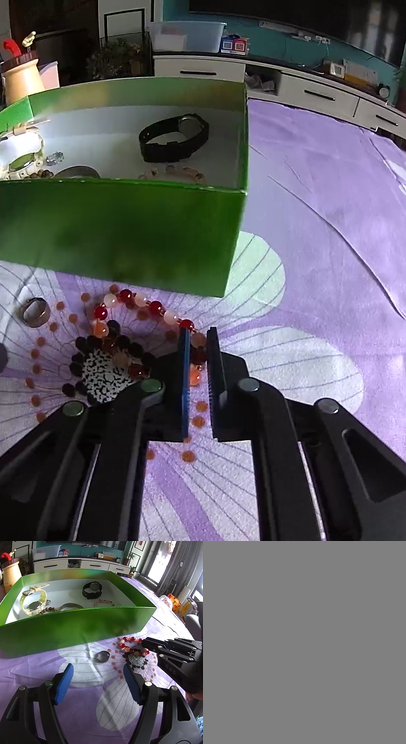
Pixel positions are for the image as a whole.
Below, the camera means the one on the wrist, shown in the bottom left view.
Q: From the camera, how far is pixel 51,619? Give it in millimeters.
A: 91
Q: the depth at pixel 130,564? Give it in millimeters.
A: 1819
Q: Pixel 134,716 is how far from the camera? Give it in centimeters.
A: 10.9
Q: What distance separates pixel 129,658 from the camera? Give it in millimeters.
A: 167
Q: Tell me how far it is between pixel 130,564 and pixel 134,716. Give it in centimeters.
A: 284.1
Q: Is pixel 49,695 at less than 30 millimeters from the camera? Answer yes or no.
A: No.
